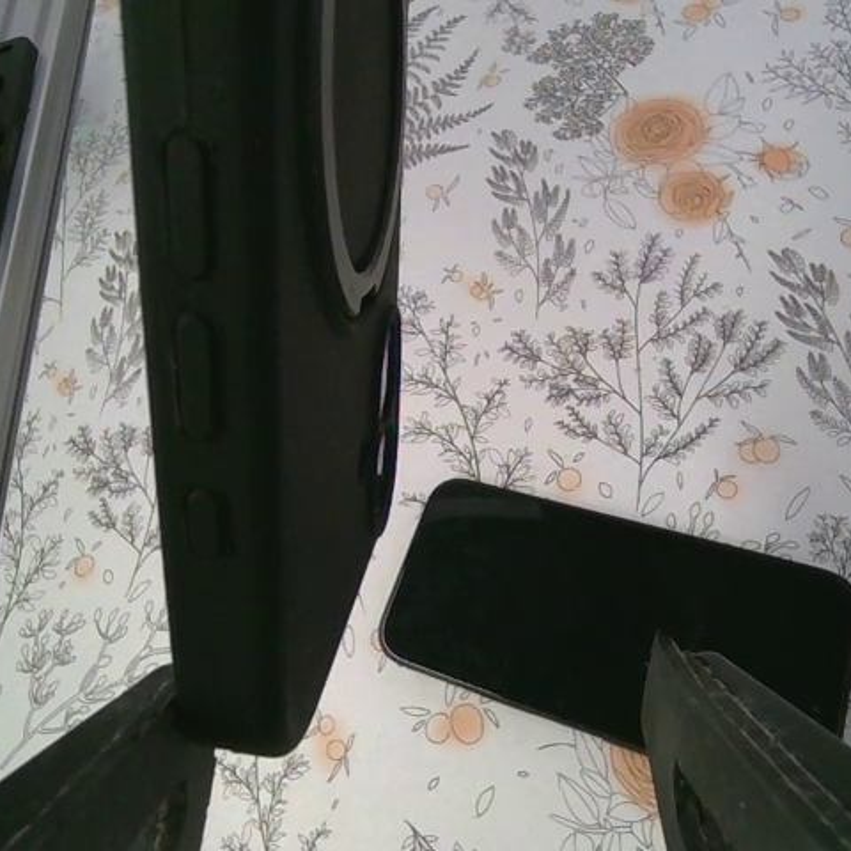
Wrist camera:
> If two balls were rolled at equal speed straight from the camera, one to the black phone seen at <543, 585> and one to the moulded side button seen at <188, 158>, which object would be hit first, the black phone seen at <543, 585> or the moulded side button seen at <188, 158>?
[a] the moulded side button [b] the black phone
a
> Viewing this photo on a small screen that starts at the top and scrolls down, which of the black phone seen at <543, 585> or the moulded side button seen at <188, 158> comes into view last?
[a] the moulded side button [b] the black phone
b
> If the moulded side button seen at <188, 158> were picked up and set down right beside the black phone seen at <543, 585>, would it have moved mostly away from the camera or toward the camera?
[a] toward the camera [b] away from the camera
b
